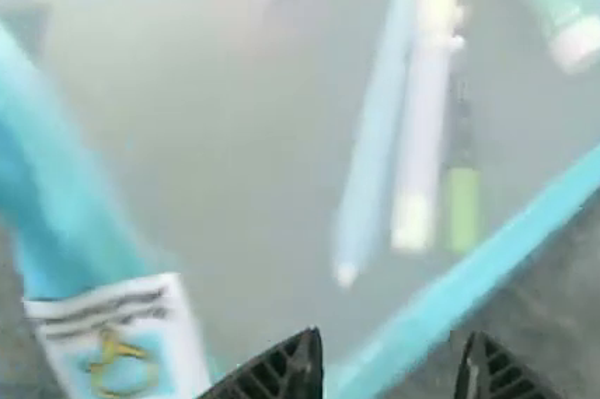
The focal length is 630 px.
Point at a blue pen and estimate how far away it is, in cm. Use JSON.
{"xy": [362, 210], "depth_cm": 25.2}
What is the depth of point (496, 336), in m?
0.228
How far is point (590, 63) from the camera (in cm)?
25.2
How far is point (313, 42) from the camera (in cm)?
26.3
